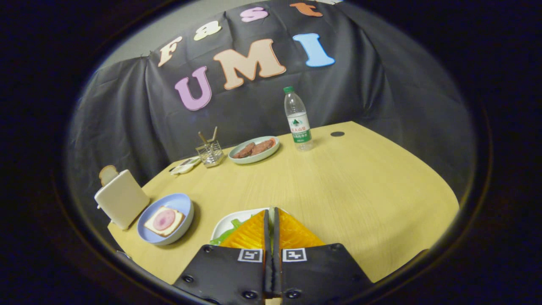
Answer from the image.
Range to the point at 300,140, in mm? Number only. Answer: 454
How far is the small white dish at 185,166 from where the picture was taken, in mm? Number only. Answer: 617
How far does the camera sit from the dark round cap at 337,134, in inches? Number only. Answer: 21.3
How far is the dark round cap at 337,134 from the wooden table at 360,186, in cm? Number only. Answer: 36.8
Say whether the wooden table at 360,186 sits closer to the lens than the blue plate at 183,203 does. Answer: Yep
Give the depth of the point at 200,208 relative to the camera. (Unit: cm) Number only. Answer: 31.2
